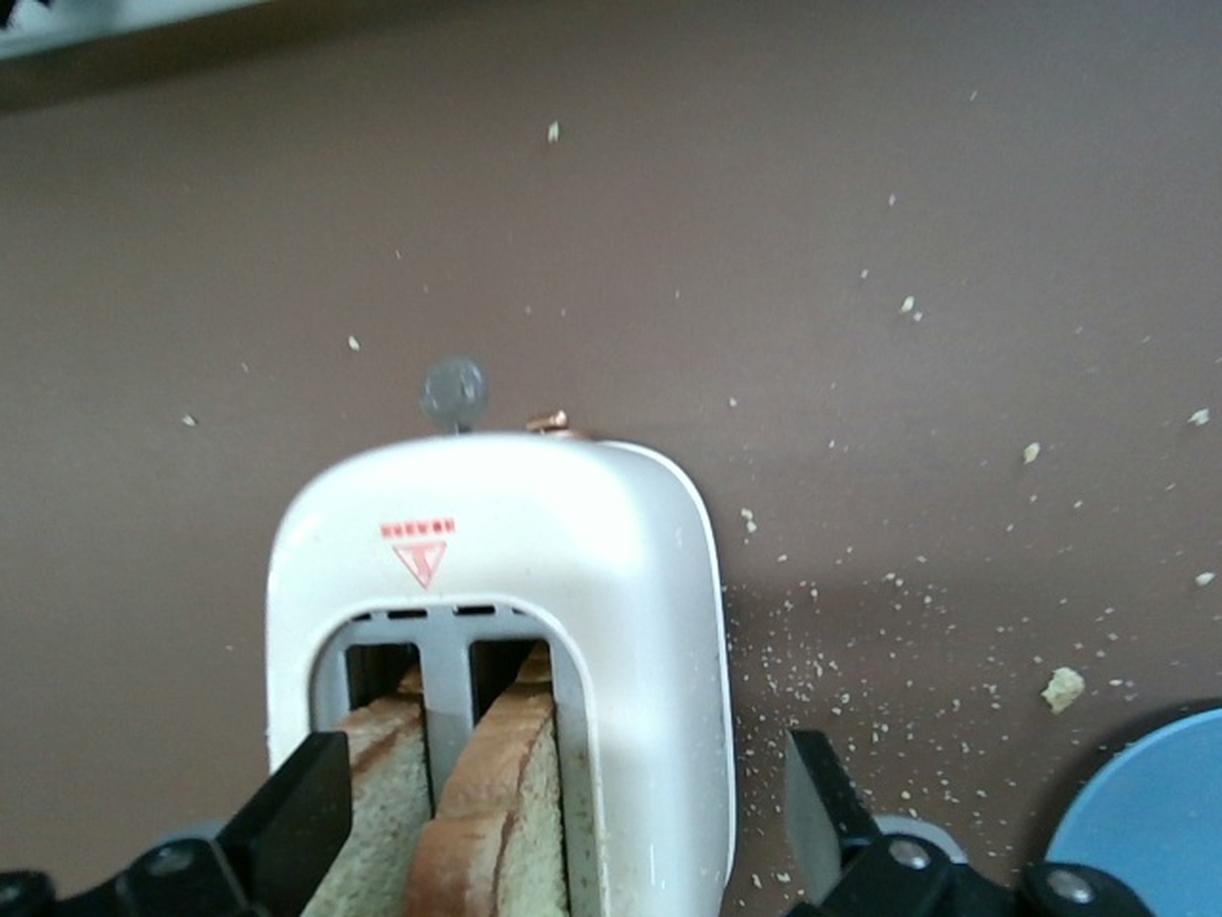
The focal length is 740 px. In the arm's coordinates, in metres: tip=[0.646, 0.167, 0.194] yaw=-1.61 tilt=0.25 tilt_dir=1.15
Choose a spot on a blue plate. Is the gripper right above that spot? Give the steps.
Blue plate: pixel (1142, 822)
Where the gripper would land: (617, 688)
Error right in the image: about 0.190 m
Error up in the image: about -0.092 m
Image right, in the arm's axes = (cos(yaw), sin(yaw)) = (cos(-1.61), sin(-1.61)) = (-0.039, -0.999)
Image up, in the arm's axes = (-sin(yaw), cos(yaw)) = (0.999, -0.039)
Move = error right * image right + error up * image up = 0.190 * (-0.039, -0.999) + (-0.092) * (0.999, -0.039) = (-0.099, -0.186) m
Target = tip + move = (0.646, 0.167) + (-0.099, -0.186) = (0.547, -0.019) m
Length of the move = sqrt((-0.099)^2 + (-0.186)^2) = 0.211 m
Lined up (within 0.02 m)? 0.211 >= 0.02, so no
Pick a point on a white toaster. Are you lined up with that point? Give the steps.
White toaster: pixel (440, 553)
Where the gripper would land: (617, 688)
Error right in the image: about -0.052 m
Error up in the image: about 0.038 m
Image right, in the arm's axes = (cos(yaw), sin(yaw)) = (cos(-1.61), sin(-1.61)) = (-0.039, -0.999)
Image up, in the arm's axes = (-sin(yaw), cos(yaw)) = (0.999, -0.039)
Move = error right * image right + error up * image up = -0.052 * (-0.039, -0.999) + 0.038 * (0.999, -0.039) = (0.040, 0.050) m
Target = tip + move = (0.646, 0.167) + (0.040, 0.050) = (0.686, 0.217) m
Length of the move = sqrt(0.040^2 + 0.050^2) = 0.064 m
Lined up (within 0.02 m)? 0.064 >= 0.02, so no
